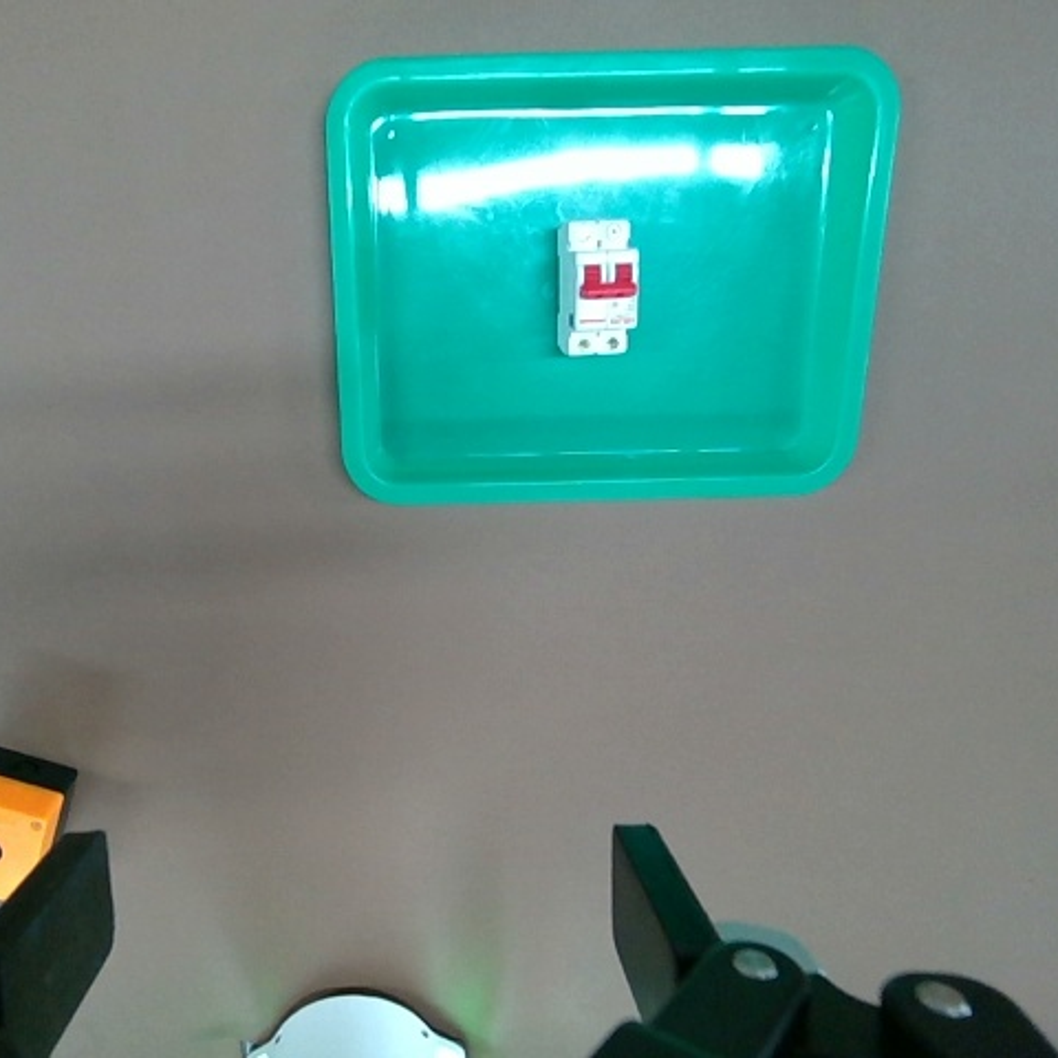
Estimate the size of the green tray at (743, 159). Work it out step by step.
Physical size ≈ 33.3 cm
Edges: (333, 283), (877, 268)
Size in pixels = sqrt((877 - 333)^2 + (283 - 268)^2) = 544 px
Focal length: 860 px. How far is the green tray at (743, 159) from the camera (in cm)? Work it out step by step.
Depth = focal length * physical size / size in pixels = 860 * 33.3 / 544 = 52.6 cm
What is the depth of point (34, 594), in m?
0.61
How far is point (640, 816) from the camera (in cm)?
66.3
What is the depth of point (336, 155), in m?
0.50
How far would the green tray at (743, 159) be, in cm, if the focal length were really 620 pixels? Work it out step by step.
Depth = focal length * physical size / size in pixels = 620 * 33.3 / 544 = 38.0 cm
